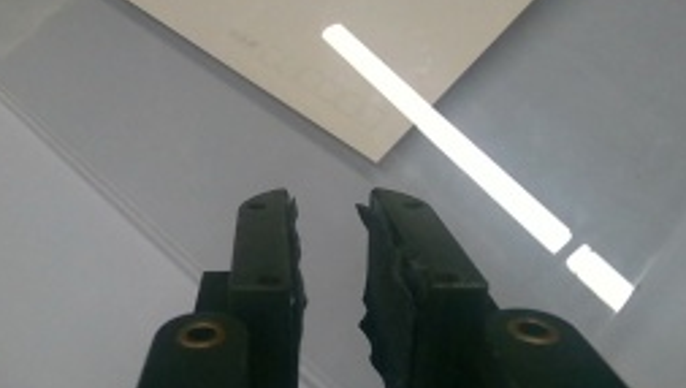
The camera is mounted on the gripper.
<question>The plate at (630, 104): more than 51 cm from the lens or not? Yes or no?</question>
<answer>No</answer>
<question>distance from the plate at (630, 104) to the spot at (619, 245), in centimetres? Answer in a sentence.</question>
<answer>It comes to 6.1 cm.</answer>
<question>I'd like to know which is nearer the camera: the spot at (451, 253) or the spot at (492, 52). Answer in a sentence.</question>
<answer>The spot at (451, 253) sits closer.</answer>
<question>Which has the larger depth value, the spot at (467, 332) or the spot at (619, 245)? Tell me briefly.</question>
<answer>Farther: the spot at (619, 245)</answer>
<question>Measure the spot at (492, 52) to the spot at (451, 253), straight line. Report lengths in centimetres. Answer in a sentence.</question>
<answer>It's about 18.1 cm.</answer>
<question>Depth reading at the spot at (435, 356), in centimetres? Answer in a sentence.</question>
<answer>It's about 7.8 cm away.</answer>
